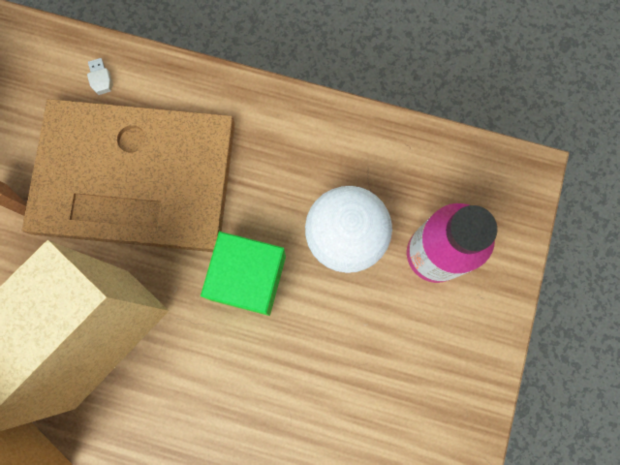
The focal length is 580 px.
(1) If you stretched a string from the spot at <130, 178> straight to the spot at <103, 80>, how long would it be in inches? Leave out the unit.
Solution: 3.7
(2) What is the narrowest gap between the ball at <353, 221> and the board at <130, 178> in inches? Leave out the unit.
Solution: 2.8
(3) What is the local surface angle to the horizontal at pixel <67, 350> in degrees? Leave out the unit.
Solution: 90
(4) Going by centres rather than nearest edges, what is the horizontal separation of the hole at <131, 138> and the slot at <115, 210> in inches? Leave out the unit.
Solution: 2.4
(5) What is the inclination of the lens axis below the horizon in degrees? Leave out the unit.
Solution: 79
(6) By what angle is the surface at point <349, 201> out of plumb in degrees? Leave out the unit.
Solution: 63
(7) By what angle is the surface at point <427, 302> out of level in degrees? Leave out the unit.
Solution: 0
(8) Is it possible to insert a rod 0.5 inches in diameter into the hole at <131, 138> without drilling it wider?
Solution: Yep
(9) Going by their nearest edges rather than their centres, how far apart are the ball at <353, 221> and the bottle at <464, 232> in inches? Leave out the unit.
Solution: 0.7
